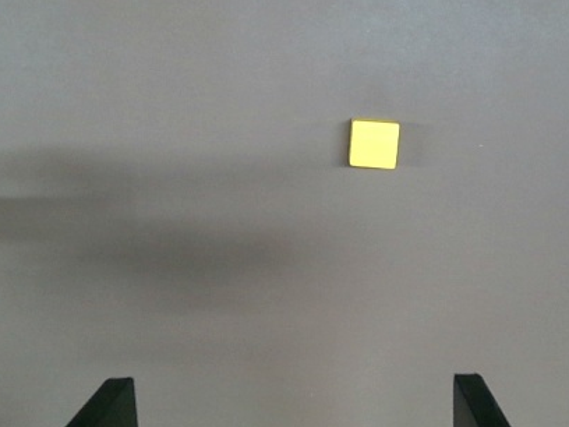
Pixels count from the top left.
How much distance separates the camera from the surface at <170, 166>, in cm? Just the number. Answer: 64.5
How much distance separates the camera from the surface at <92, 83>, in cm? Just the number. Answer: 63.0
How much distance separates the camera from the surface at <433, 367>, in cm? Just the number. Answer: 67.5
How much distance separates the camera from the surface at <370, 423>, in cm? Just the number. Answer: 70.3
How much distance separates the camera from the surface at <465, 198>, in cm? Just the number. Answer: 61.9
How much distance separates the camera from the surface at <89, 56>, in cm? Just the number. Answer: 62.3
